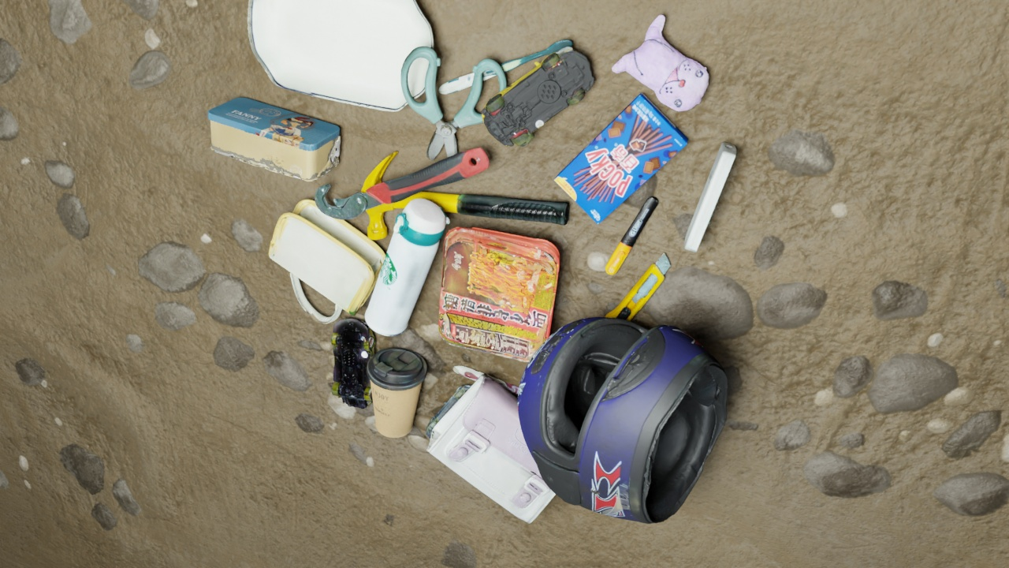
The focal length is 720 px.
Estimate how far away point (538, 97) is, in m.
0.892
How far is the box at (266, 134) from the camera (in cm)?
101.5
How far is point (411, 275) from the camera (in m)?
0.988
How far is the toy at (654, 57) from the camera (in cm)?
86.2
